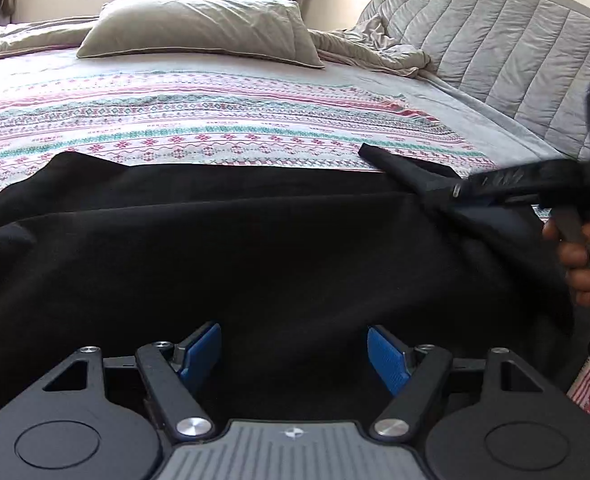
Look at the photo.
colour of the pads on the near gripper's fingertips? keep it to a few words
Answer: Blue
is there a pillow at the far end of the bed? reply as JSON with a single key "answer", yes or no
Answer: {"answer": "yes"}
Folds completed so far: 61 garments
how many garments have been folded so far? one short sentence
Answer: 61 garments have been folded so far.
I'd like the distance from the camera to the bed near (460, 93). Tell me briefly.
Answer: 110.0 centimeters, roughly.
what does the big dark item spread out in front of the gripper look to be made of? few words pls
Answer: Woven fabric
